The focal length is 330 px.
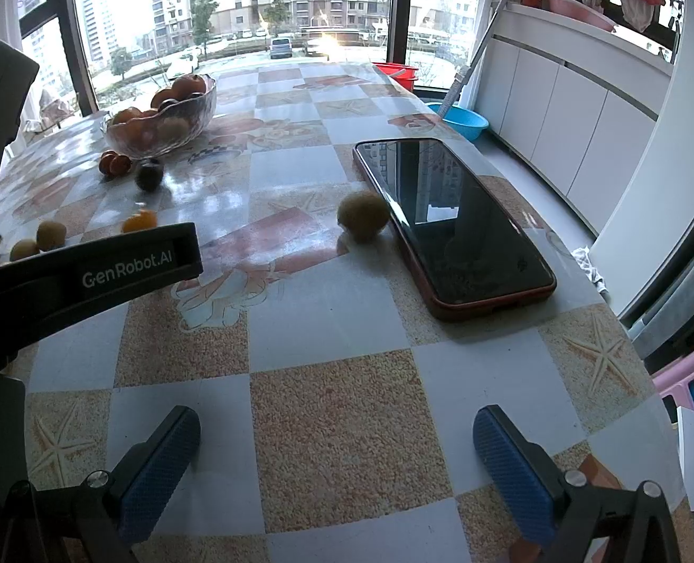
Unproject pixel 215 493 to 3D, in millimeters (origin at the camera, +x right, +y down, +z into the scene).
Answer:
(-46, 73, 89)

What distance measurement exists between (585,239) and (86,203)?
1527 mm

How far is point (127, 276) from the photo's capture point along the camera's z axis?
0.255 ft

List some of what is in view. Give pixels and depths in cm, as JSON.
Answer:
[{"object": "phone", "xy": [455, 218], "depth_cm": 17.3}]

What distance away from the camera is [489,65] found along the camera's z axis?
1.37m

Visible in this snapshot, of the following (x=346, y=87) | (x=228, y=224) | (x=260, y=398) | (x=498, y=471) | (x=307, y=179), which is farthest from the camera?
(x=346, y=87)

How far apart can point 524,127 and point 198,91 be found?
1567mm

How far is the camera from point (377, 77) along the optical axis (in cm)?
41.4

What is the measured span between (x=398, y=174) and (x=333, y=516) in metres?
0.19

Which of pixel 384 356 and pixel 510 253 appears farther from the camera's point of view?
pixel 510 253

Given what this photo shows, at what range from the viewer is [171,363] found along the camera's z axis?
121 mm

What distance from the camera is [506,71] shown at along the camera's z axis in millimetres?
1273

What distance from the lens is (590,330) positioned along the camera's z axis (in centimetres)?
13.5

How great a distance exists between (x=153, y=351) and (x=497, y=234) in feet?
0.60

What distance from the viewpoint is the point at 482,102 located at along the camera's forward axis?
1.55 metres

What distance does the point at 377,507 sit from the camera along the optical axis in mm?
89

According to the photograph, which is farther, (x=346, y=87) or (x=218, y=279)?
(x=346, y=87)

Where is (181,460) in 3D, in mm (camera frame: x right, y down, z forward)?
(-55, 58, 85)
